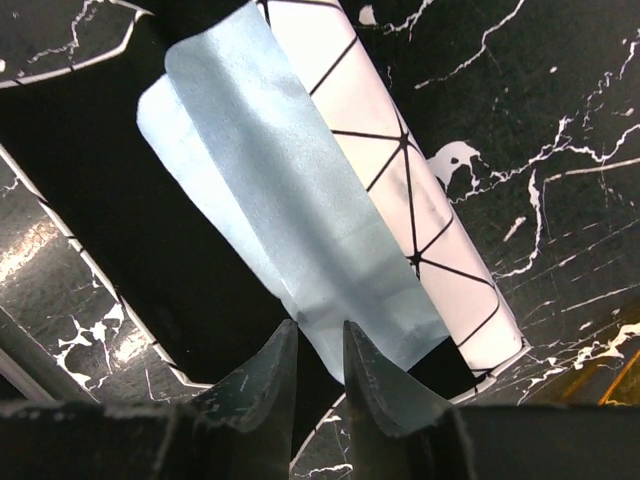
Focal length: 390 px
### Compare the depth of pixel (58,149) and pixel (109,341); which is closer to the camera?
pixel (58,149)

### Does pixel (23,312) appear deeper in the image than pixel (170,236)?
Yes

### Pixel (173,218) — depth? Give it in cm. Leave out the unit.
15

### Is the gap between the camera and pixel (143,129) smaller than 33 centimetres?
Yes

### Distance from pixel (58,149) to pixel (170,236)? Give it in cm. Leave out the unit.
5

